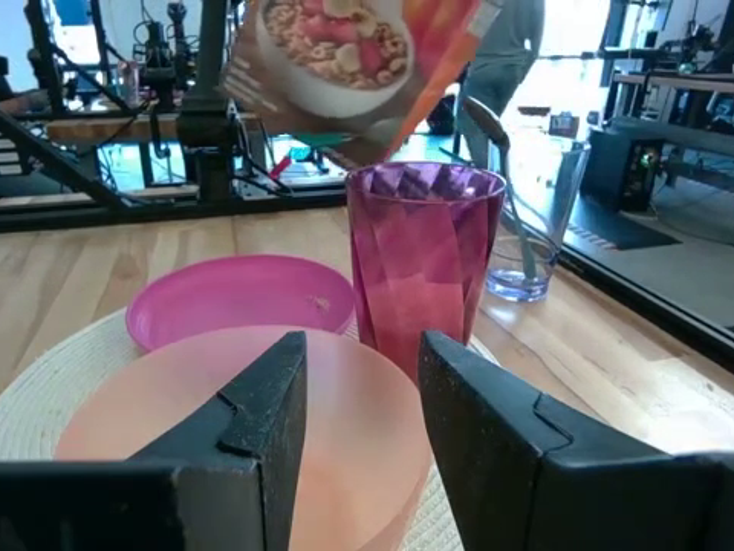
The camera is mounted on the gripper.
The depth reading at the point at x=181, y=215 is 69.9 centimetres.
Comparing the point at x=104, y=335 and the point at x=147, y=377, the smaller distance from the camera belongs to the point at x=147, y=377.
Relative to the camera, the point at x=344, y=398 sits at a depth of 28.8 centimetres.
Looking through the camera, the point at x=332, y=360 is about 29.2 centimetres away.
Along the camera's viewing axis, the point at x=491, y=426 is 7.8 centimetres out.
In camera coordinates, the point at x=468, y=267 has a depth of 27.8 centimetres.
